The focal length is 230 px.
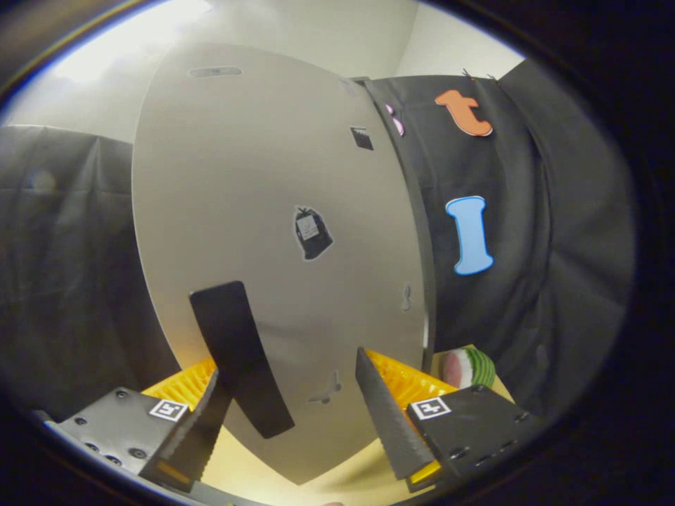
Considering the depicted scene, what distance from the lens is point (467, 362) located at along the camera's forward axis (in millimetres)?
495

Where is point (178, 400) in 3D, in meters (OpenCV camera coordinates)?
(-0.070, 0.080, 0.065)

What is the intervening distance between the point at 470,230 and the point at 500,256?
0.16 meters

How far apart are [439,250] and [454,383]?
0.48m

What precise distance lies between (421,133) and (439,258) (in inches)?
19.72

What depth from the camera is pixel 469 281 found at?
0.71 meters

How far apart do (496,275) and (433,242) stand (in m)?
0.28

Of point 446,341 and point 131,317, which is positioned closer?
point 131,317

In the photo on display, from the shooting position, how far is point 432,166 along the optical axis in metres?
0.68

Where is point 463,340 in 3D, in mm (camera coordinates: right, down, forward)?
(513, 383, 756)

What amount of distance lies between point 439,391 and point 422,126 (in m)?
0.86

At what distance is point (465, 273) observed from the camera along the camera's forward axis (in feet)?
2.33

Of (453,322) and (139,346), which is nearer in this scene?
(139,346)

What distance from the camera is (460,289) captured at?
2.388 feet

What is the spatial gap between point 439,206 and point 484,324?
0.53 metres

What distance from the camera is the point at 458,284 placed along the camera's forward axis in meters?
0.73

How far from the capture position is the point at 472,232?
67.7 centimetres

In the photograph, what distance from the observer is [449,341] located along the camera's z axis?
2.550 ft

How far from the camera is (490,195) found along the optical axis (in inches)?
24.68

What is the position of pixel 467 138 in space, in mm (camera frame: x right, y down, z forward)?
(469, -451, 607)
